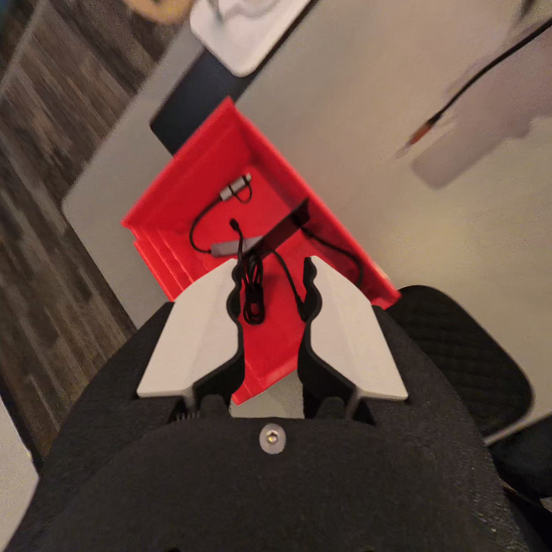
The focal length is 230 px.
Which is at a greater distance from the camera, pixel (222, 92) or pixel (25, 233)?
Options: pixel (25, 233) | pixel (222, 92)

pixel (25, 233)

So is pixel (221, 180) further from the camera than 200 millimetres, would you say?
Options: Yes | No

Yes

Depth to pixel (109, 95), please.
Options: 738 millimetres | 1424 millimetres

1424 millimetres

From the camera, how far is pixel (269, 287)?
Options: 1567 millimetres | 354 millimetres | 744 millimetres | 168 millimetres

354 millimetres

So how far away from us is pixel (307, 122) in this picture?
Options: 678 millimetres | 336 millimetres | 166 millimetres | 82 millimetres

336 millimetres

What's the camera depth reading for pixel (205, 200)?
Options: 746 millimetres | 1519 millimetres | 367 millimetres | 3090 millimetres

367 millimetres

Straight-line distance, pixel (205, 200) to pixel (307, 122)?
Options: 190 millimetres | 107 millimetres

190 millimetres

